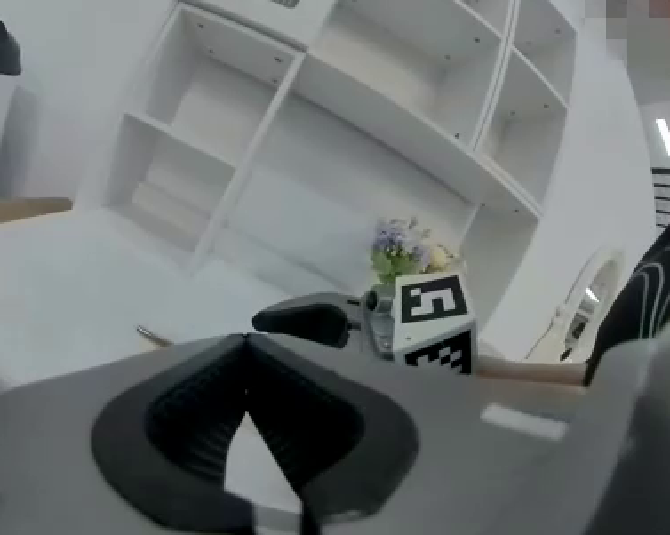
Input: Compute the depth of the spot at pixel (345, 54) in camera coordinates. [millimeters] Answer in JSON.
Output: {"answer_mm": 624}
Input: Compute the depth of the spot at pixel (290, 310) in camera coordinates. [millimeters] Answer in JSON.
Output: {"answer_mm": 276}
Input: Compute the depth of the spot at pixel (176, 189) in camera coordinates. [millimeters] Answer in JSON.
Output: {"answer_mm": 624}
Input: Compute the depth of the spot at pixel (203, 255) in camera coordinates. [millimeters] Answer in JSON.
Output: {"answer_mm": 491}
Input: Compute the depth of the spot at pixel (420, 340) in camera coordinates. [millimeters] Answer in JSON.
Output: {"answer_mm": 203}
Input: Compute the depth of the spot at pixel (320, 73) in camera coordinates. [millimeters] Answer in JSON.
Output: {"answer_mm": 468}
